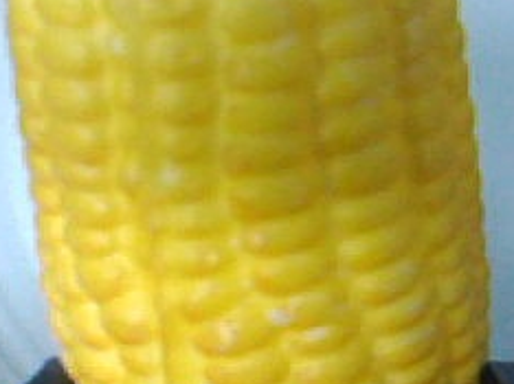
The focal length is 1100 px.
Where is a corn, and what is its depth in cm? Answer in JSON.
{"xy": [249, 121], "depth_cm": 9.1}
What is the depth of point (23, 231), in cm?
25.8
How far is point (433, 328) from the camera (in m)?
0.104
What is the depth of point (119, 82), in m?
0.092
